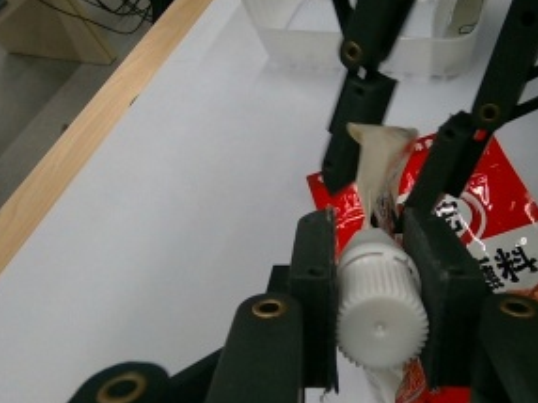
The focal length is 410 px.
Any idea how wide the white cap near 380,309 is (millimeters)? roughly 15 mm
